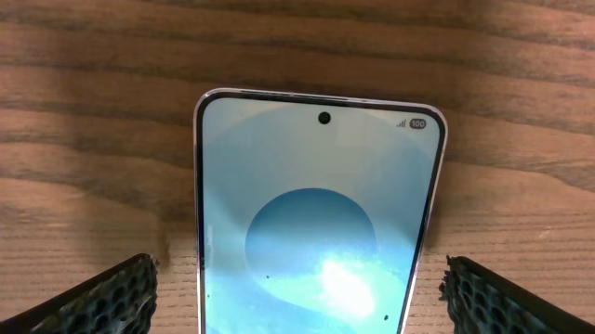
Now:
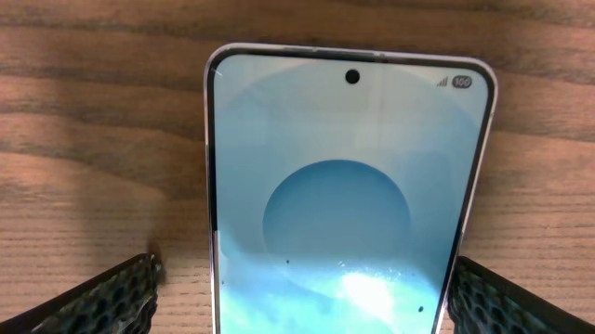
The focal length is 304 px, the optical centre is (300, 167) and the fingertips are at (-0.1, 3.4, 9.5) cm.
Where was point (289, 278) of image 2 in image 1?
[269, 291]
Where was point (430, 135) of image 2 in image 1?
[392, 168]
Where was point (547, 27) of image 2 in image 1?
[489, 76]
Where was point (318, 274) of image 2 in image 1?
[294, 287]
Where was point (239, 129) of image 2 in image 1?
[225, 161]
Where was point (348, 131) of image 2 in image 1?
[320, 163]
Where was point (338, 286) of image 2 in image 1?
[313, 298]
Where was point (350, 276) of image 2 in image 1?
[323, 289]
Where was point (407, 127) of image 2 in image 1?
[372, 161]
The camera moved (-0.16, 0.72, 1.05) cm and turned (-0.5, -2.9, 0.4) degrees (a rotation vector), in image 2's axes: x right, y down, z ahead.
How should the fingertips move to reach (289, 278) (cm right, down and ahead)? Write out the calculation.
Same point in image 1: (269, 291)
Lens distortion: small
Without the rotation = (269, 291) rotated by (0.5, 2.9, -0.4) degrees = (285, 288)
Disparity in y = 288 − 278 = 10 px
Pixels from centre = 288 − 167 = 121 px
Depth = (focal length × move down − pixels from centre × move ahead) / disparity = (304 × 0.72 − 121 × 1.05) / 10 = (218.88 − 127.05) / 10 = 91.83 / 10 = 9.2 cm
Right of the camera = (x − centre x) × depth / focal length = (289 − 300) × 9.2 / 304 = -0.3 cm
Down from the camera = (y − centre y) × depth / focal length = (278 − 167) × 9.2 / 304 = 3.4 cm
From the fingertips = (right, down, depth) − fingertips = (-0.3, 3.4, 9.2) − (-0.1, 3.4, 9.5) = (-0.2, 0.0, -0.3) cm
Between the fingers? yes
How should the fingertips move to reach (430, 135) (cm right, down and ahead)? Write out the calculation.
Same point in image 1: (392, 168)
Lens distortion: small
Without the rotation = (392, 168) rotated by (0.5, 2.9, -0.4) degrees = (409, 165)
Disparity in y = 165 − 135 = 30 px
Pixels from centre = 165 − 167 = -2 px
Depth = (focal length × move down − pixels from centre × move ahead) / disparity = (304 × 0.72 − (-2) × 1.05) / 30 = (218.88 − (-2.1)) / 30 = 220.98 / 30 = 7.4 cm
Right of the camera = (x − centre x) × depth / focal length = (430 − 300) × 7.4 / 304 = 3.2 cm
Down from the camera = (y − centre y) × depth / focal length = (135 − 167) × 7.4 / 304 = -0.8 cm
From the fingertips = (right, down, depth) − fingertips = (3.2, -0.8, 7.4) − (-0.1, 3.4, 9.5) = (3.3, -4.2, -2.1) cm
Between the fingers? no
